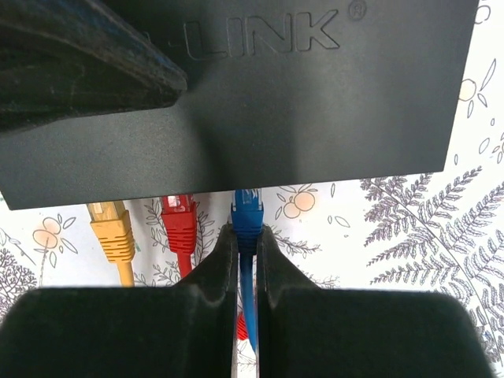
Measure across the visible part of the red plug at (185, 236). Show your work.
Real span ≈ 1.2 cm
Endpoints: (167, 236), (196, 236)
Apparent span = 196 - 167 = 29 px
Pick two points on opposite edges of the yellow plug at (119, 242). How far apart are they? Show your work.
Real span ≈ 1.3 cm
Endpoints: (101, 246), (133, 240)
Apparent span = sqrt((133 - 101)^2 + (246 - 240)^2) = 33 px
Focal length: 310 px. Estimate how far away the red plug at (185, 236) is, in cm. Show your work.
Depth = focal length * real span / apparent span = 310 * 1.2 / 29 = 12.8 cm
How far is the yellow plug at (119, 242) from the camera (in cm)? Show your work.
Depth = focal length * real span / apparent span = 310 * 1.3 / 33 = 12.2 cm
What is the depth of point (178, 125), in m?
0.099
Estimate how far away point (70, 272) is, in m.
0.169
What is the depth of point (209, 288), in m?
0.076
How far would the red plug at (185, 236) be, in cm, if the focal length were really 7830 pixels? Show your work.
Depth = focal length * real span / apparent span = 7830 * 1.2 / 29 = 324.0 cm
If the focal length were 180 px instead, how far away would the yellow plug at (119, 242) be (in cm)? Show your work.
Depth = focal length * real span / apparent span = 180 * 1.3 / 33 = 7.1 cm
